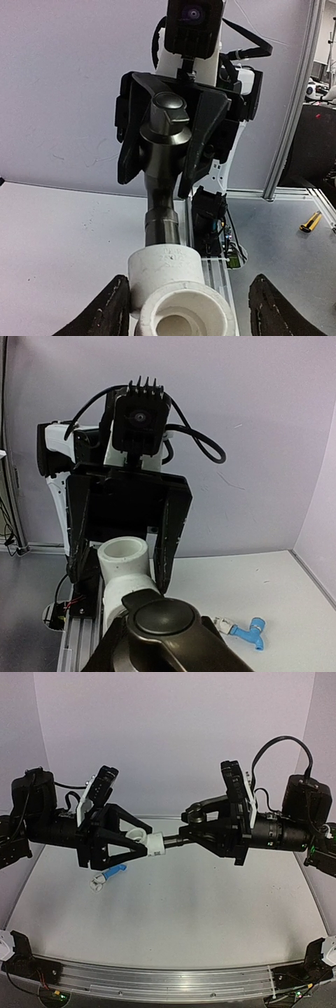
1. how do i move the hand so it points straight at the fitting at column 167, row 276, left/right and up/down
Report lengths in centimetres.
1.1 cm to the left and 0.6 cm up to line up with the fitting at column 167, row 276.
